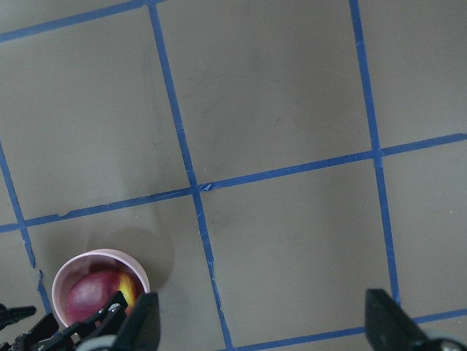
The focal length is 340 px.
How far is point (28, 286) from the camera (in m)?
0.477
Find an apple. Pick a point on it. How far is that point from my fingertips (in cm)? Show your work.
Where the fingertips would meet: at (260, 298), depth ≈ 16.0 cm
Apple: at (90, 294), depth ≈ 41.2 cm
Ahead = object depth − fingertip depth = 41.2 − 16.0 = 25.2 cm
Right of the fingertips ≈ -18.8 cm
Down from the fingertips ≈ 8.5 cm
Total distance = √(ahead² + right² + down²) = √(25.2² + (-18.8)² + 8.5²) = 32.6 cm
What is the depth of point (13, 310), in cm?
38.0
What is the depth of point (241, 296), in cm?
46.6
